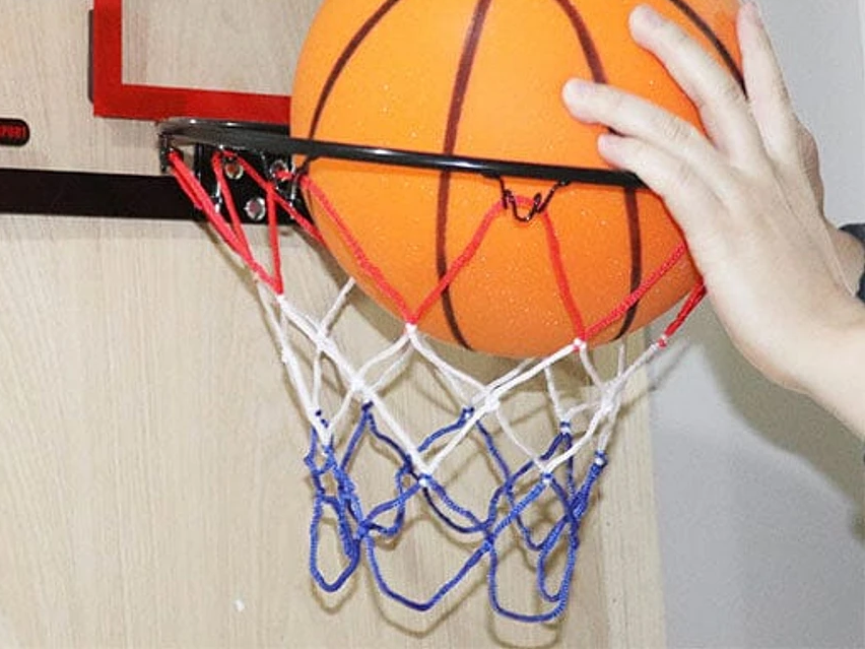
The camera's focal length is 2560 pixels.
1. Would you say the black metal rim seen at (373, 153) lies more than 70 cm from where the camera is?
Yes
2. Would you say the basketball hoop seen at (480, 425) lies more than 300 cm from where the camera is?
No
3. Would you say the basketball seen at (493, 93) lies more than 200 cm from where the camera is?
No
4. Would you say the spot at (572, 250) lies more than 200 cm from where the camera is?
No
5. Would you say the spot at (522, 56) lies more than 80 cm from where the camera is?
Yes
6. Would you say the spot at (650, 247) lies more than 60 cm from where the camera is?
Yes
